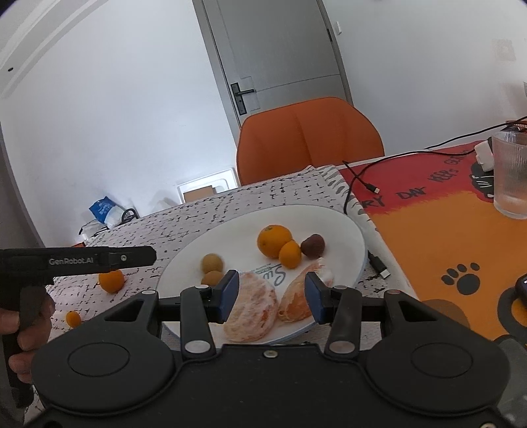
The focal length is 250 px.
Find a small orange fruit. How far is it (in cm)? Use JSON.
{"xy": [290, 254], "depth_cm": 24.1}
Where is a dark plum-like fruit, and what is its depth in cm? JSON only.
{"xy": [313, 245], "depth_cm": 24.1}
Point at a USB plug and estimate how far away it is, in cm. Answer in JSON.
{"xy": [379, 265], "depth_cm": 20.9}
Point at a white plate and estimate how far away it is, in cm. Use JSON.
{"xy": [349, 227], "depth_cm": 22.8}
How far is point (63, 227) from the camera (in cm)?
192.5
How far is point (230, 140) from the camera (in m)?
1.67
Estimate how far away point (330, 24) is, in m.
1.29
